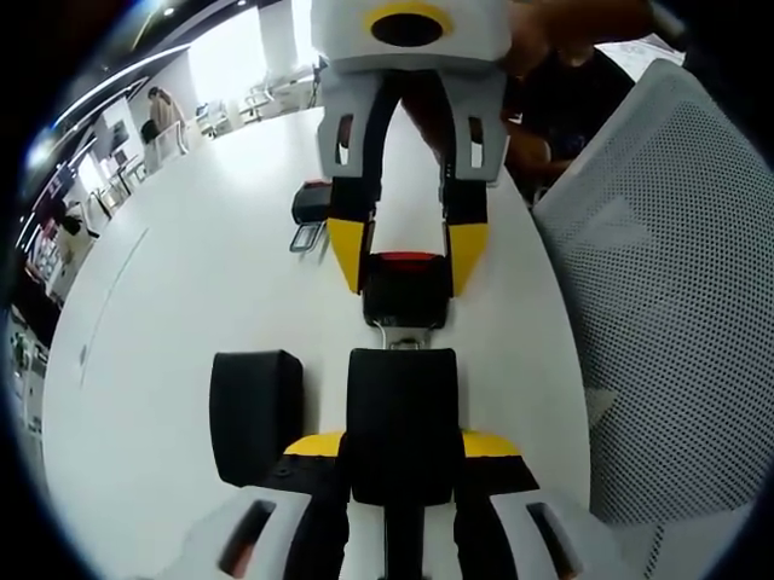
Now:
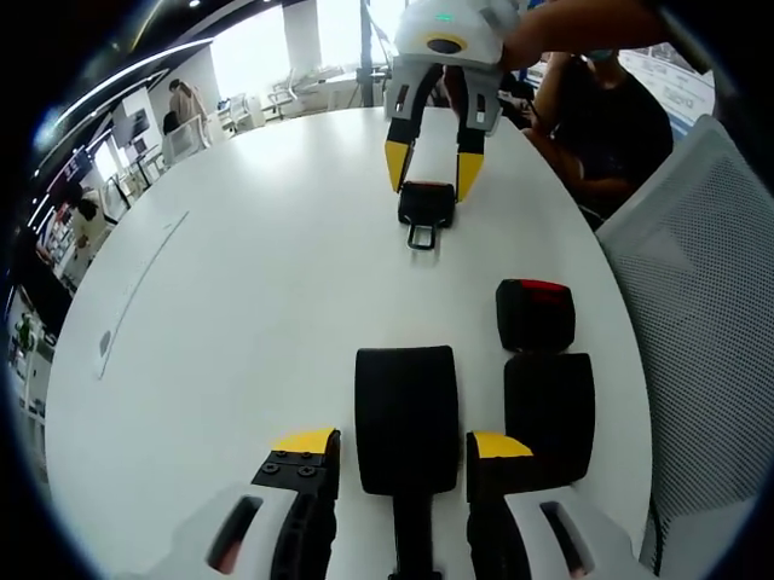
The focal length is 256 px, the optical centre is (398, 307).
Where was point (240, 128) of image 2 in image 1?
[219, 132]
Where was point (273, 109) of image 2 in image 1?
[251, 111]
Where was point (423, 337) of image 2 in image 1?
[290, 336]
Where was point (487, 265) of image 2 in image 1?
hidden
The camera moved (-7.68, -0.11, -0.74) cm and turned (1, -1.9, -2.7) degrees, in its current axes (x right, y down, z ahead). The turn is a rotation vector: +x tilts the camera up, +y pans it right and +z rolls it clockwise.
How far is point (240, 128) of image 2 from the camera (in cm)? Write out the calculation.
Same point in image 1: (219, 132)
Lens distortion: too large to triangulate
Estimated depth ≈ 224.6 cm
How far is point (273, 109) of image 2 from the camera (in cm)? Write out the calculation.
Same point in image 1: (251, 111)
Lens distortion: too large to triangulate
Estimated depth ≈ 223.7 cm
